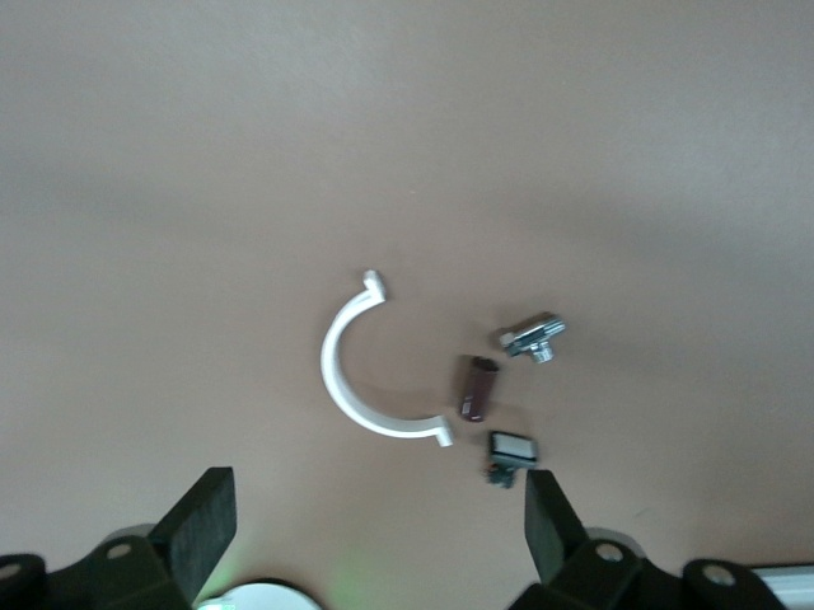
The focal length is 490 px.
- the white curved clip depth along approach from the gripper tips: 0.35 meters.
